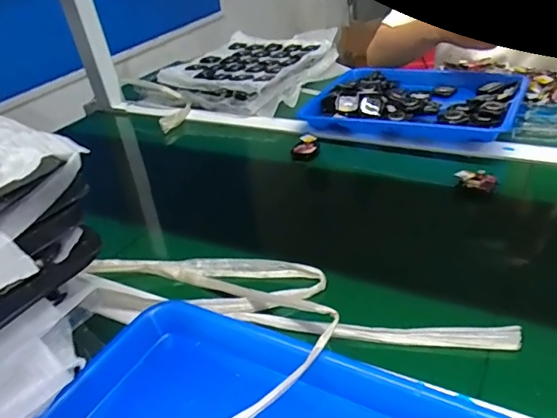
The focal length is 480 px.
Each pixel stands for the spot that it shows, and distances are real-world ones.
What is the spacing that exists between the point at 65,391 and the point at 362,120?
0.536m

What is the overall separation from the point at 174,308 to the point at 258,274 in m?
0.097

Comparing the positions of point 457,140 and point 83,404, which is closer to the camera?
point 83,404

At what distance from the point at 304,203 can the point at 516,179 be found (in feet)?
2.288

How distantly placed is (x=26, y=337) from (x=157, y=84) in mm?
684

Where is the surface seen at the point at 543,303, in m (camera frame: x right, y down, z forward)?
(0.377, 0.134, 0.657)

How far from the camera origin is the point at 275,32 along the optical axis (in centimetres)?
225.9

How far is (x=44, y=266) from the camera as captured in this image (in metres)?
0.339

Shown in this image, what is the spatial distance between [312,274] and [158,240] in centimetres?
73.2

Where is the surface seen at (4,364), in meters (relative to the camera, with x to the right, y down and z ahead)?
(-0.183, 0.105, 0.333)

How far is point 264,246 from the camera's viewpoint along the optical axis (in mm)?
1663

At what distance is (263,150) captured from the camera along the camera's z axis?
62.47 inches

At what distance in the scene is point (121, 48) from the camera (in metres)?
1.513

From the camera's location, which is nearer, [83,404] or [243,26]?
[83,404]

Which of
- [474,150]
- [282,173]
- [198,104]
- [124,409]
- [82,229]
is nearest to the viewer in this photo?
[82,229]

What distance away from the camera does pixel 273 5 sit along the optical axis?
2.214 metres

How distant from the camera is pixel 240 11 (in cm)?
207.6

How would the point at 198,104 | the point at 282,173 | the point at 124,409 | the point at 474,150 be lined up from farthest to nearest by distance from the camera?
the point at 282,173 > the point at 198,104 > the point at 474,150 > the point at 124,409

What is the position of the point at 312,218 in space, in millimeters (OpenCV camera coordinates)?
(119, 33, 1661)

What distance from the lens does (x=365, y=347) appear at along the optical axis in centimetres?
40.0

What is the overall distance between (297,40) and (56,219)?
0.817 m

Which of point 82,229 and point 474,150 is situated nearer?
point 82,229

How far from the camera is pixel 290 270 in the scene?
0.497 m
